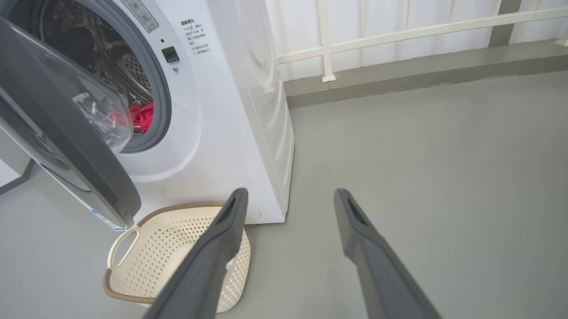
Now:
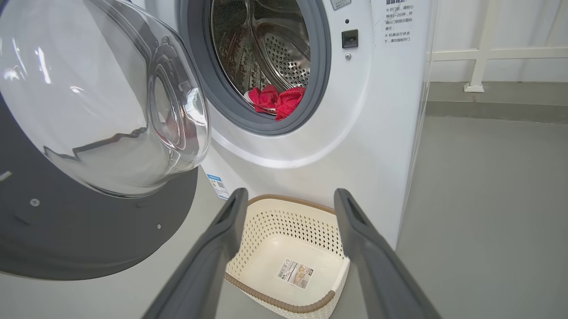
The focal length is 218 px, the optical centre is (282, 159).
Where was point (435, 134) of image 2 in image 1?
[308, 120]
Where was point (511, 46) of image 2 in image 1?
[346, 41]
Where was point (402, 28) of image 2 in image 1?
[201, 42]
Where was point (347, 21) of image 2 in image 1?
[162, 40]
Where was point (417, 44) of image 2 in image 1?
[216, 53]
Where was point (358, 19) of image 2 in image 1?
[169, 38]
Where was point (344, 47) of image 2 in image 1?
[168, 61]
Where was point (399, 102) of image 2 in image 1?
[225, 99]
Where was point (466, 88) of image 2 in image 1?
[323, 79]
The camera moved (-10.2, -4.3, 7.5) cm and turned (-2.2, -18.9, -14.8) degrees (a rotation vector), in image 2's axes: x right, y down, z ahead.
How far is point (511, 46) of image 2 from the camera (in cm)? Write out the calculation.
Same point in image 1: (346, 41)
Lens distortion: too large to triangulate
Depth ≈ 76.3 cm
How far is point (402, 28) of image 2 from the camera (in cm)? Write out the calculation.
Same point in image 1: (201, 42)
Lens distortion: small
Without the rotation = (201, 42) rotated by (2.2, 18.9, 14.8) degrees = (307, 29)
Parallax in x = 307 - 402 = -95 px
Pixels from centre = 307 - 282 = 25 px
Depth = (focal length · move right - pixels from centre · move ahead) / parallax = (218 · (-10.2) - 25 · 7.5) / (-95) = (-2223.6 - 187.5) / (-95) = -2411.1 / (-95) = 25.4 cm
